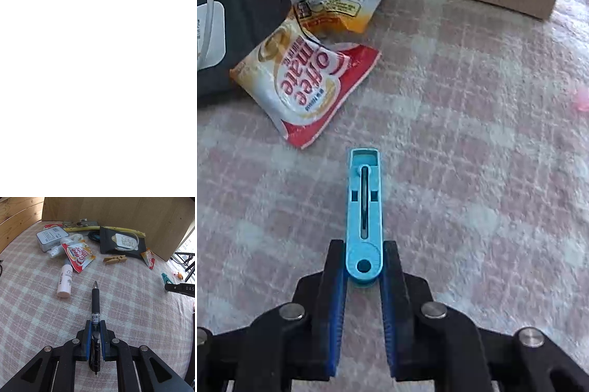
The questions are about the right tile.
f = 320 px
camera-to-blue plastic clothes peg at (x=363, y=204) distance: 12 cm.
